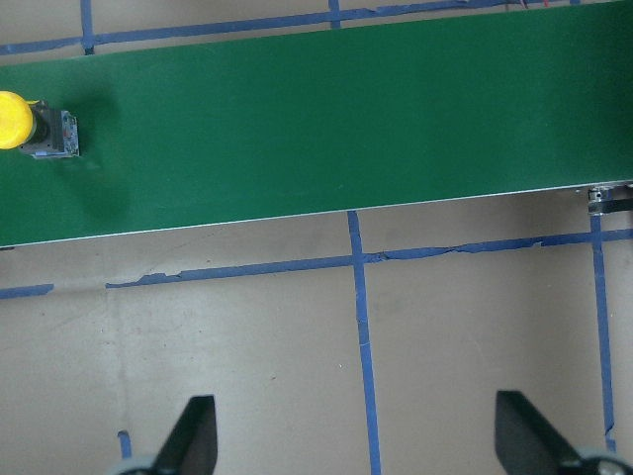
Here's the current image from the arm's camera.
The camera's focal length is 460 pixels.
(1) So how far is the yellow button located at x=15, y=122 from the surface at x=456, y=63 in metres?
Solution: 0.333
(2) Determine whether the yellow button located at x=15, y=122 or the surface at x=257, y=316 is closer to the camera.
Solution: yellow button located at x=15, y=122
(3) Tell me which of the surface at x=500, y=141 and the surface at x=563, y=247 sits nearer to the lens.
Solution: surface at x=500, y=141
(4) Assess if the surface at x=287, y=405 is at a larger distance from the camera than the surface at x=456, y=63.
Solution: yes
